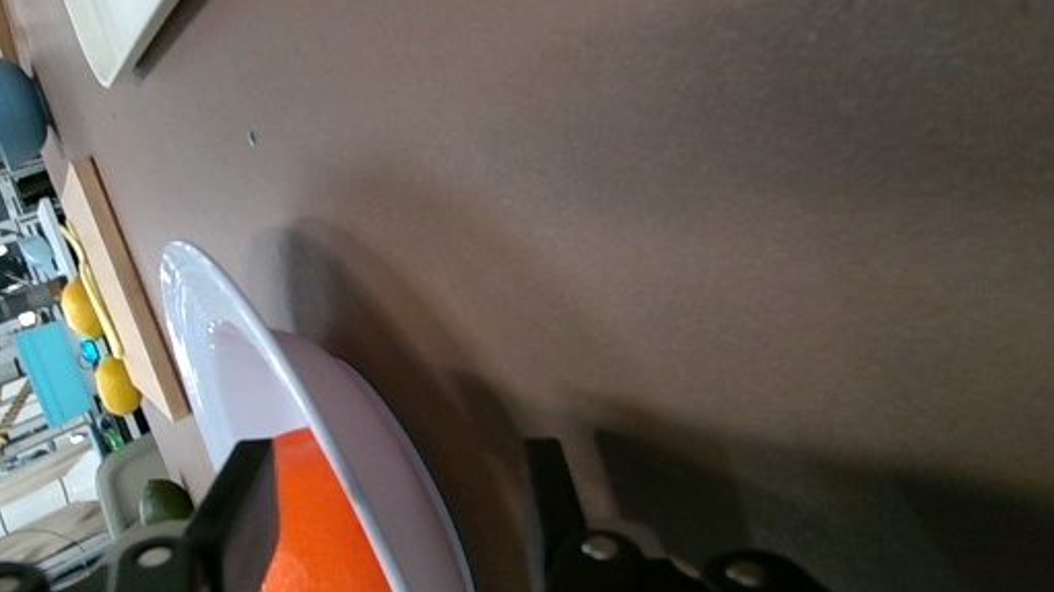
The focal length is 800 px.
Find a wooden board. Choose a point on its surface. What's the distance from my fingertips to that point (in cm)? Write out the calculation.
Where the fingertips would meet: at (398, 475), depth: about 16.4 cm
Wooden board: at (149, 362), depth: about 69.6 cm
Forward = object depth - fingertip depth = 69.6 - 16.4 = 53.2 cm
Right of the fingertips: about -25.3 cm
Down from the fingertips: about 9.5 cm
Distance = sqrt(forward^2 + right^2 + down^2) = sqrt(53.2^2 + (-25.3)^2 + 9.5^2) = 59.7 cm
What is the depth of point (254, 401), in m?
0.31
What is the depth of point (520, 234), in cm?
14.9
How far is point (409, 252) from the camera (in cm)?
19.4
